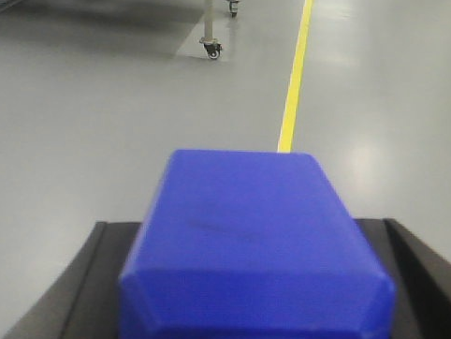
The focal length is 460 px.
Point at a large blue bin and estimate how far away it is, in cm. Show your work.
Position in the image: (252, 270)
Edge pixels: (127, 258), (376, 258)
Apparent size = 376 - 127 = 249 px
Real size: about 4.0 cm
Distance from the camera = focal length * real size / apparent size = 460 * 4.0 / 249 = 7.4 cm
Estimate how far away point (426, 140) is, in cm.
190.3
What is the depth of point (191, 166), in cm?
10.3
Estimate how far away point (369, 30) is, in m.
2.833
